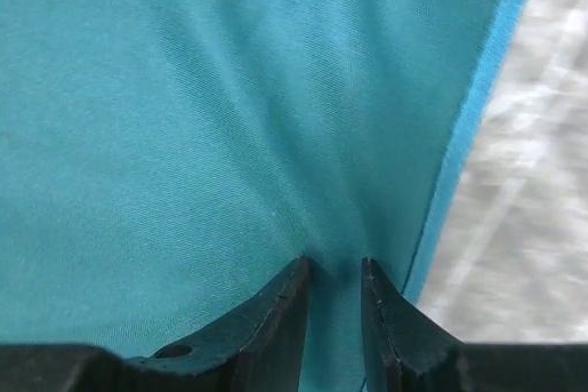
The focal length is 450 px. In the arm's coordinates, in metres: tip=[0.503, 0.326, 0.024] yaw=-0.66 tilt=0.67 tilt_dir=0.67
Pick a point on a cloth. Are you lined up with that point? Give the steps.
Cloth: at (204, 113)
Going straight down, the gripper lands at: (332, 267)
Gap right in the picture ≈ -0.038 m
Gap up in the picture ≈ 0.050 m
Picture right, in the arm's axes = (cos(yaw), sin(yaw)) = (cos(-0.66), sin(-0.66)) = (0.790, -0.613)
Picture up, in the arm's axes = (-sin(yaw), cos(yaw)) = (0.613, 0.790)
Move = gap right · picture right + gap up · picture up = -0.038 · (0.790, -0.613) + 0.050 · (0.613, 0.790) = (0.001, 0.063) m
New position = tip + move = (0.503, 0.326) + (0.001, 0.063) = (0.504, 0.389) m
Distance to move = √(0.001² + 0.063²) = 0.063 m
Lined up (within 0.02 m)? 0.063 ≥ 0.02, so no
